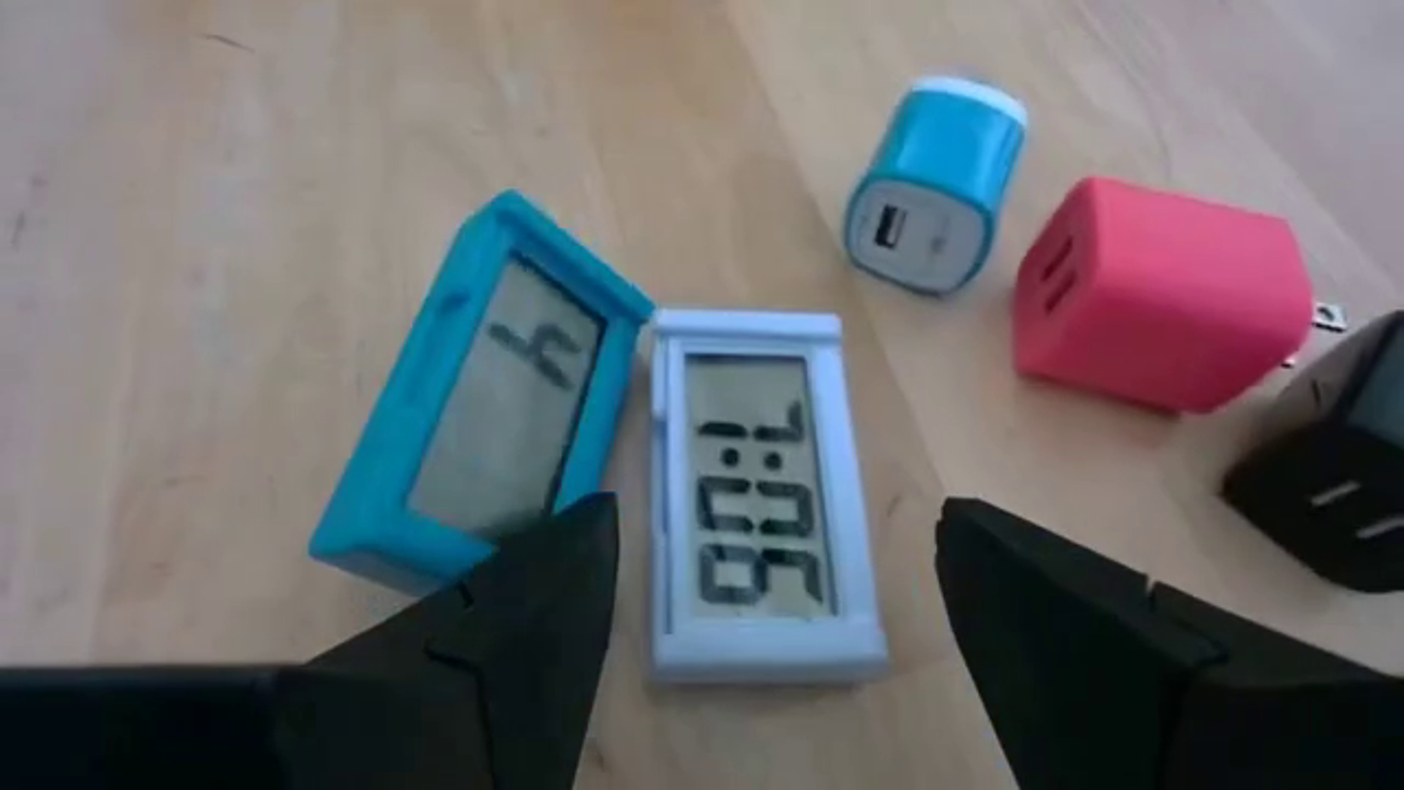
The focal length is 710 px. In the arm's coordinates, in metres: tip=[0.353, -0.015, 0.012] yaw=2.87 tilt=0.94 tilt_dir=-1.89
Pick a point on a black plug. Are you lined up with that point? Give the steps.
Black plug: at (1328, 448)
Going straight down, the gripper lands at: (773, 522)
Error right in the picture ≈ 0.094 m
Error up in the picture ≈ 0.015 m
Picture right, in the arm's axes = (cos(yaw), sin(yaw)) = (cos(2.87), sin(2.87)) = (-0.963, 0.268)
Picture up, in the arm's axes = (-sin(yaw), cos(yaw)) = (-0.268, -0.963)
Move = error right × picture right + error up × picture up = 0.094 × (-0.963, 0.268) + 0.015 × (-0.268, -0.963) = (-0.095, 0.011) m
New position = tip + move = (0.353, -0.015) + (-0.095, 0.011) = (0.258, -0.004) m
Length of the move = √((-0.095)² + 0.011²) = 0.096 m
Lined up (within 0.02 m)? 0.096 ≥ 0.02, so no
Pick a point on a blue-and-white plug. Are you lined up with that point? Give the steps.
Blue-and-white plug: at (935, 185)
Going straight down, the gripper lands at: (773, 522)
Error right in the picture ≈ 0.031 m
Error up in the picture ≈ 0.064 m
Picture right, in the arm's axes = (cos(yaw), sin(yaw)) = (cos(2.87), sin(2.87)) = (-0.963, 0.268)
Picture up, in the arm's axes = (-sin(yaw), cos(yaw)) = (-0.268, -0.963)
Move = error right × picture right + error up × picture up = 0.031 × (-0.963, 0.268) + 0.064 × (-0.268, -0.963) = (-0.047, -0.053) m
New position = tip + move = (0.353, -0.015) + (-0.047, -0.053) = (0.306, -0.068) m
Length of the move = √((-0.047)² + (-0.053)²) = 0.071 m
Lined up (within 0.02 m)? 0.071 ≥ 0.02, so no
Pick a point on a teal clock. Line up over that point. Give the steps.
Teal clock: at (485, 396)
Going straight down, the gripper lands at: (773, 522)
Error right in the picture ≈ -0.046 m
Error up in the picture ≈ 0.015 m
Picture right, in the arm's axes = (cos(yaw), sin(yaw)) = (cos(2.87), sin(2.87)) = (-0.963, 0.268)
Picture up, in the arm's axes = (-sin(yaw), cos(yaw)) = (-0.268, -0.963)
Move = error right × picture right + error up × picture up = -0.046 × (-0.963, 0.268) + 0.015 × (-0.268, -0.963) = (0.040, -0.027) m
New position = tip + move = (0.353, -0.015) + (0.040, -0.027) = (0.393, -0.042) m
Length of the move = √(0.040² + (-0.027)²) = 0.048 m
Lined up to begin with (within 0.02 m)? 0.048 ≥ 0.02, so no
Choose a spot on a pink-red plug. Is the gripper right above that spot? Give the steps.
Pink-red plug: at (1159, 295)
Going straight down, the gripper lands at: (773, 522)
Error right in the picture ≈ 0.068 m
Error up in the picture ≈ 0.040 m
Picture right, in the arm's axes = (cos(yaw), sin(yaw)) = (cos(2.87), sin(2.87)) = (-0.963, 0.268)
Picture up, in the arm's axes = (-sin(yaw), cos(yaw)) = (-0.268, -0.963)
Move = error right × picture right + error up × picture up = 0.068 × (-0.963, 0.268) + 0.040 × (-0.268, -0.963) = (-0.076, -0.020) m
New position = tip + move = (0.353, -0.015) + (-0.076, -0.020) = (0.277, -0.035) m
Length of the move = √((-0.076)² + (-0.020)²) = 0.079 m
Lined up (within 0.02 m)? 0.079 ≥ 0.02, so no
